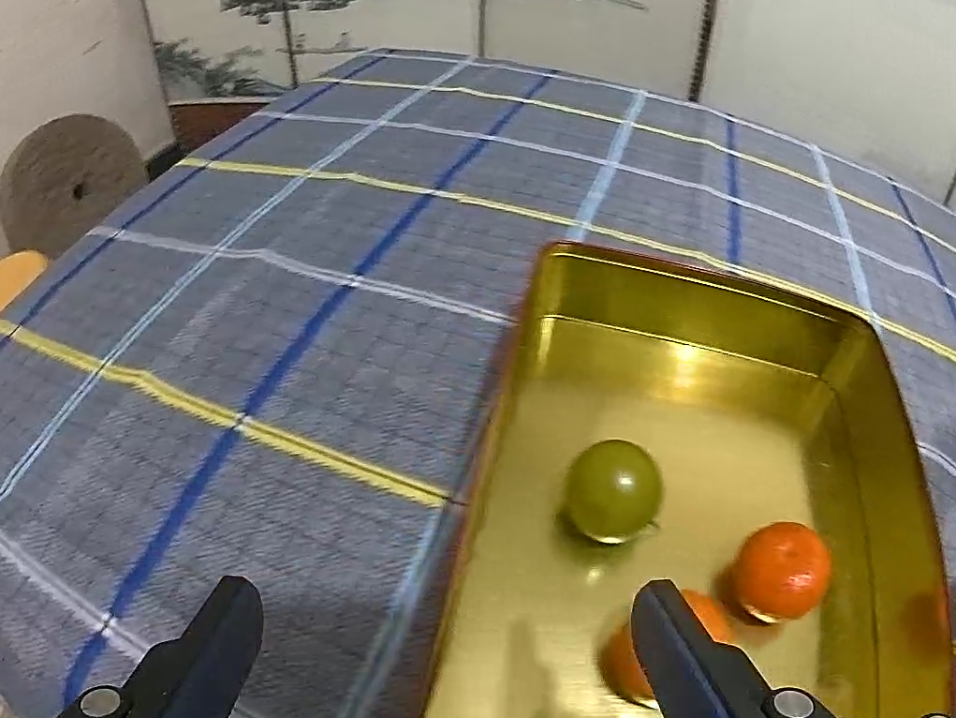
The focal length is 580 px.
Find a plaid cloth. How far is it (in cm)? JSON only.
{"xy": [246, 381], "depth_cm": 26.6}
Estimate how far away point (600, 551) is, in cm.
20.9
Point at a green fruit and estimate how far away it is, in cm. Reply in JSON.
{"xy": [610, 503], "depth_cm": 19.1}
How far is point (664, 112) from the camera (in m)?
0.49
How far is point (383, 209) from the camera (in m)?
0.36
